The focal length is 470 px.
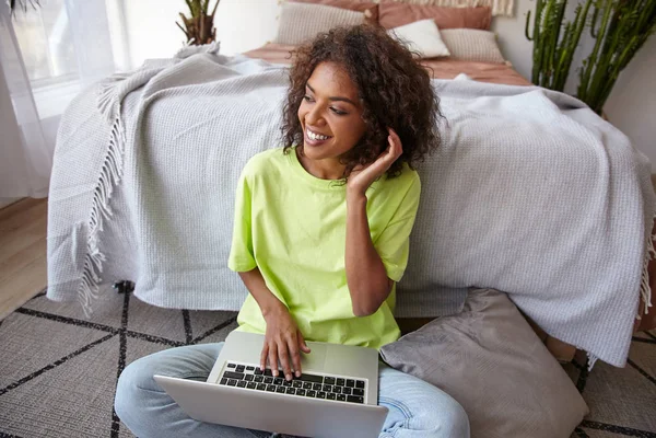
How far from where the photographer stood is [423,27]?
2498 millimetres

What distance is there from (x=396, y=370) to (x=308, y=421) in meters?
0.22

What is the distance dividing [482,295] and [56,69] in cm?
219

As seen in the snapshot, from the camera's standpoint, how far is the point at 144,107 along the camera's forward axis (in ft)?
3.85

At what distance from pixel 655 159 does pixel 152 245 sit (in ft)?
10.2

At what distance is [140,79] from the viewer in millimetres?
1280

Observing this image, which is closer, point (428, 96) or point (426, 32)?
point (428, 96)

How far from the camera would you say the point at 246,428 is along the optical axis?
0.89 m

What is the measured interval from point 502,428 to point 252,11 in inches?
113

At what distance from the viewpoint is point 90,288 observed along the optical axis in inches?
51.8

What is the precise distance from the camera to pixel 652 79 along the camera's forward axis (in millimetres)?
2834

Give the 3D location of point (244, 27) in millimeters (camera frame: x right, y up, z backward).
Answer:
(-551, 1258, -3092)

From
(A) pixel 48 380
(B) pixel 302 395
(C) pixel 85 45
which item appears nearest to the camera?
(B) pixel 302 395

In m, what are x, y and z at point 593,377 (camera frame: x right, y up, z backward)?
(0.72, -0.43, -1.27)

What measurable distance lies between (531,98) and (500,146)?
1.25 feet

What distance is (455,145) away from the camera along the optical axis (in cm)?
109

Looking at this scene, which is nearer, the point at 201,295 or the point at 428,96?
the point at 428,96

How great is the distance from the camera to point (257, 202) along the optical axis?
925 mm

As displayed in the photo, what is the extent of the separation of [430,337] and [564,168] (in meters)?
0.49

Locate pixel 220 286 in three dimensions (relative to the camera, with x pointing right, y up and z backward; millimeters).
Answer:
(-284, -177, -1237)

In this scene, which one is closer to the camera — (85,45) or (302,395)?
(302,395)

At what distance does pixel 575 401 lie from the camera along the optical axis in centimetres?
109

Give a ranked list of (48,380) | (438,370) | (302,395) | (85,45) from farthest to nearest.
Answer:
(85,45)
(48,380)
(438,370)
(302,395)
